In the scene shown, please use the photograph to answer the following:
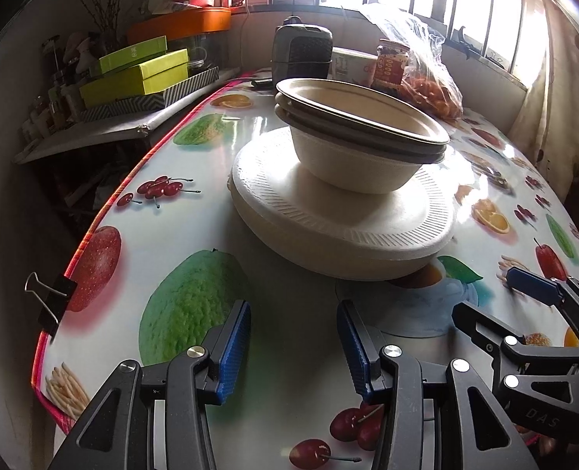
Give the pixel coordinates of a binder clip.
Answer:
[50,295]

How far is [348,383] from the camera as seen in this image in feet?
0.330

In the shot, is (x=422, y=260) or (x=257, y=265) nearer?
(x=422, y=260)

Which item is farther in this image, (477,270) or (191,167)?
(191,167)

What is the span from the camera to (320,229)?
4.77 inches

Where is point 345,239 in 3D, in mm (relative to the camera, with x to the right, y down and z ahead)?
(28, 2, 117)

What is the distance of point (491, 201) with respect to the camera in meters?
0.206

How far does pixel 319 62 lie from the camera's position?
0.345m

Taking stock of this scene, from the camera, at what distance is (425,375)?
60mm

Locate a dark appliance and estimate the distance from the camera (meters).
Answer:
[303,49], 0.311 meters

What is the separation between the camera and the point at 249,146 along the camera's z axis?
18.3 cm

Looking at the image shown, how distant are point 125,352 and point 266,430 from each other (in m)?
0.091

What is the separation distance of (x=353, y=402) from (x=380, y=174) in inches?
5.06

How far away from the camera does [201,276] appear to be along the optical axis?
0.139 meters

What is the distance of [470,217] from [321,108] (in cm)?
18.3

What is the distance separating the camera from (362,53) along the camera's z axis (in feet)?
1.254

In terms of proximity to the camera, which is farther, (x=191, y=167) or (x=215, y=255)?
(x=191, y=167)

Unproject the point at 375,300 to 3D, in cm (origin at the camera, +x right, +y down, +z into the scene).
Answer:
(5.2, 3.9, 13.1)

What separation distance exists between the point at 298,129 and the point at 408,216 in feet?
0.316
